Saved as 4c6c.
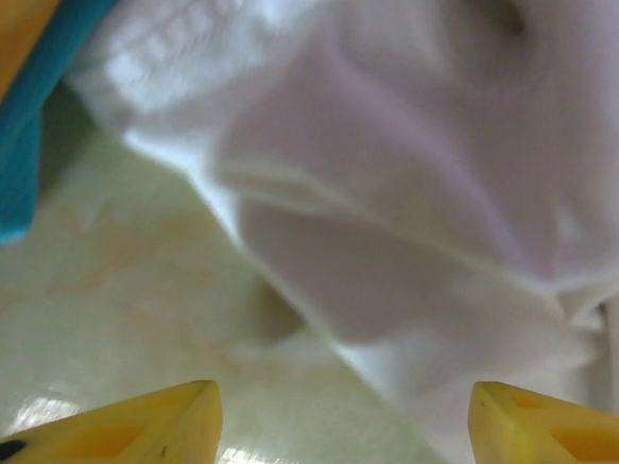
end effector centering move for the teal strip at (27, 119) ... 46 mm to the left / 59 mm up.
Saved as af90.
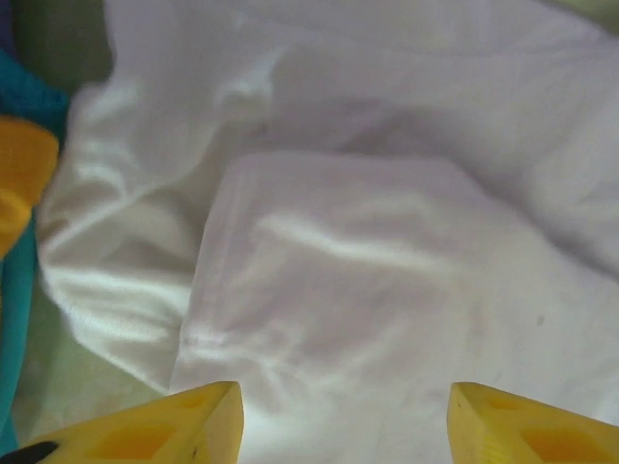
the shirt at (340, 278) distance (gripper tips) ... 90 mm.
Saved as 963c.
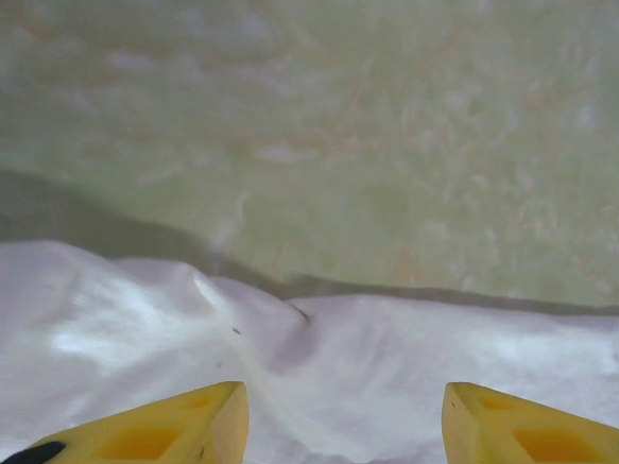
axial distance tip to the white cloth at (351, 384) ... 85 mm.
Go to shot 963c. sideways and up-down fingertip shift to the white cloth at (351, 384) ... 4 mm to the right / 96 mm down.
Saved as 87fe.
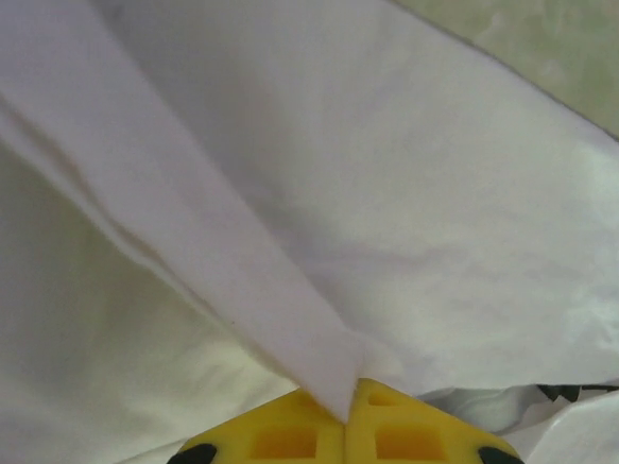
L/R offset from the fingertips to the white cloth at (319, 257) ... 10 mm to the left.
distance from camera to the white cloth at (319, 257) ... 153 mm.
